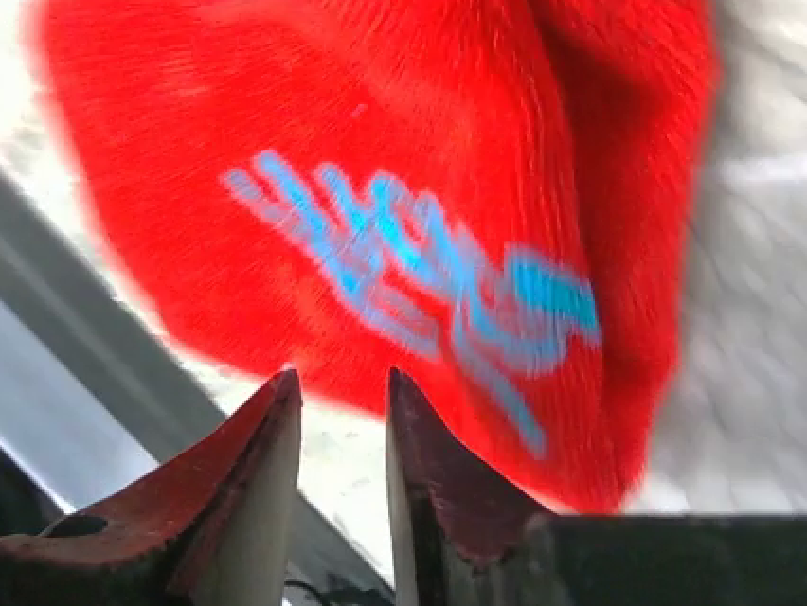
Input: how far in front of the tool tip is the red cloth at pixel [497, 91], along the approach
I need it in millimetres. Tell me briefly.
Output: Looks like 9 millimetres.
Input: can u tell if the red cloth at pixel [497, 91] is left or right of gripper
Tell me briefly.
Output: From what I can see, right.
